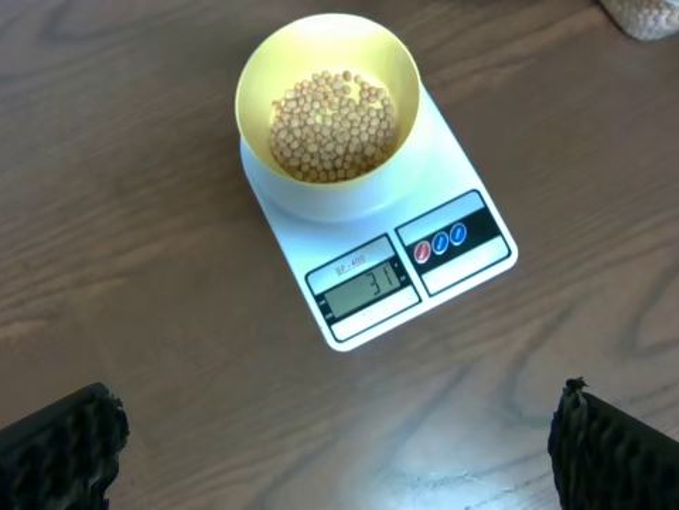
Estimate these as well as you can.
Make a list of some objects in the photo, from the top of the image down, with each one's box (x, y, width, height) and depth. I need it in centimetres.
yellow bowl: [235, 14, 187, 172], 30.7 cm
white digital kitchen scale: [240, 89, 278, 262], 32.8 cm

